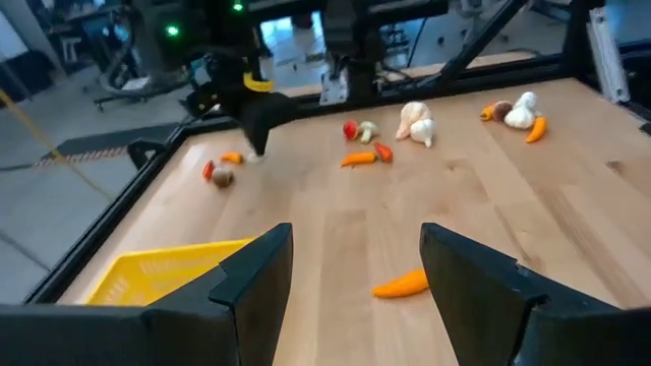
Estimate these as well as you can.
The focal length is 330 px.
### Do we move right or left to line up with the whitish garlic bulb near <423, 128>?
right

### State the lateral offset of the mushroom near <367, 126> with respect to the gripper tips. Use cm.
5.0 to the right

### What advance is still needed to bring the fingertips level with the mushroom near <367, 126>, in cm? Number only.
42.1

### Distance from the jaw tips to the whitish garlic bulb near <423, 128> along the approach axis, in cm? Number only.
37.2

